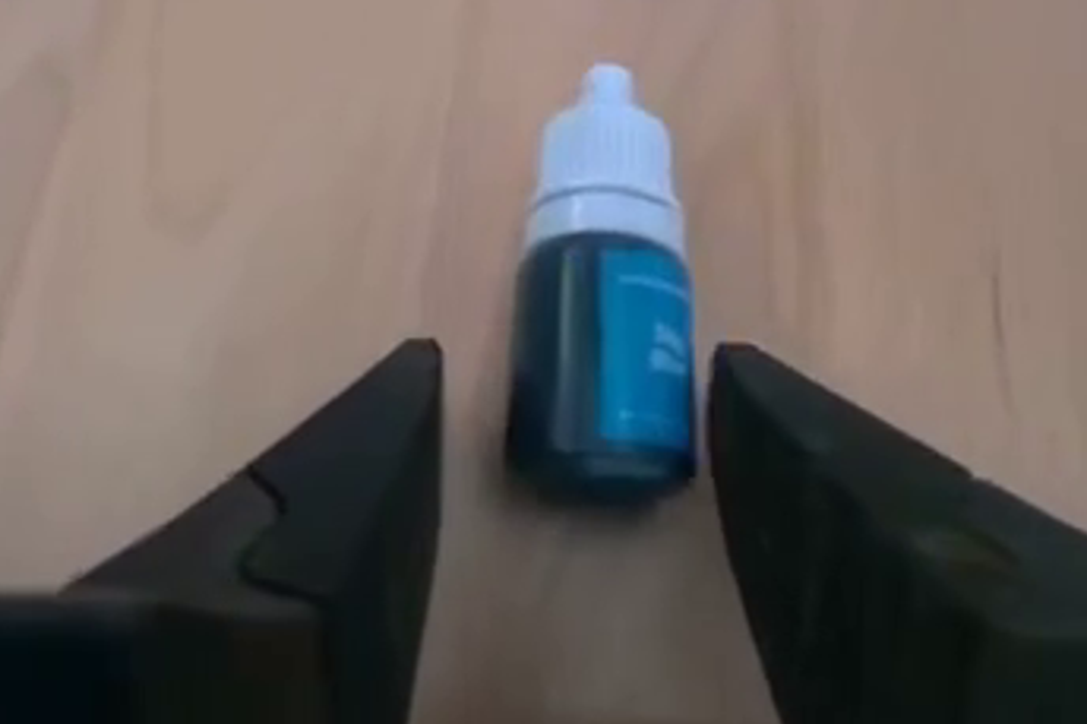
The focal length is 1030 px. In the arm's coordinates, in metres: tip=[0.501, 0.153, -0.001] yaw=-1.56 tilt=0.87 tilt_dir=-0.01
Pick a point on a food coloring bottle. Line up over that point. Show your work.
Food coloring bottle: at (605, 314)
Going straight down, the gripper lands at: (583, 414)
Offset right in the picture ≈ 0.001 m
Offset up in the picture ≈ 0.004 m
Picture right, in the arm's axes = (cos(yaw), sin(yaw)) = (cos(-1.56), sin(-1.56)) = (0.011, -1.000)
Picture up, in the arm's axes = (-sin(yaw), cos(yaw)) = (1.000, 0.011)
Move = offset right · picture right + offset up · picture up = 0.001 · (0.011, -1.000) + 0.004 · (1.000, 0.011) = (0.004, -0.001) m
New position = tip + move = (0.501, 0.153) + (0.004, -0.001) = (0.505, 0.152) m
Distance to move = √(0.004² + (-0.001)²) = 0.004 m
Lined up before moving (within 0.02 m)? 0.004 < 0.02, so yes
